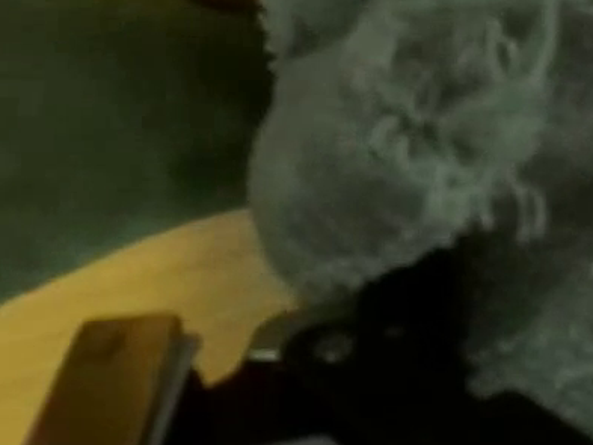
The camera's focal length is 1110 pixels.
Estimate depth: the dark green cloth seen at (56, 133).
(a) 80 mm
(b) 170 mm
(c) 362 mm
b
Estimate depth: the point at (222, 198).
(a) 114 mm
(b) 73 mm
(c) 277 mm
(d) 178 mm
d
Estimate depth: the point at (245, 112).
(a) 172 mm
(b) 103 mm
a
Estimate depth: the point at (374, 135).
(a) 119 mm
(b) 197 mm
a
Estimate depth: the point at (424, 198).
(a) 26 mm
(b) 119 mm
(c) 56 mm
b
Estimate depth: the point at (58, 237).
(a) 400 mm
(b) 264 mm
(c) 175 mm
c
